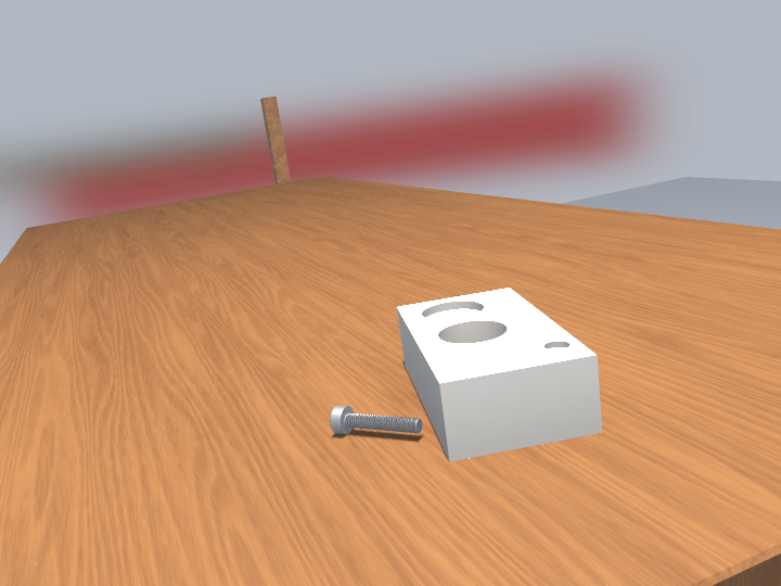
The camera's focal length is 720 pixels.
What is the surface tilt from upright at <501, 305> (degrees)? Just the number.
90
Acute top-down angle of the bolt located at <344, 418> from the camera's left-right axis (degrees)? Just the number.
26
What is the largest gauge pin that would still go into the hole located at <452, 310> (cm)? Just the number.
4
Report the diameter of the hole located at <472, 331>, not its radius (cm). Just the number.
4
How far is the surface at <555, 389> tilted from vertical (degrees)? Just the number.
0
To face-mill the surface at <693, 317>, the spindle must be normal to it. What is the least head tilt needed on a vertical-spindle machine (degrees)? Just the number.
0
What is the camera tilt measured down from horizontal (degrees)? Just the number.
14
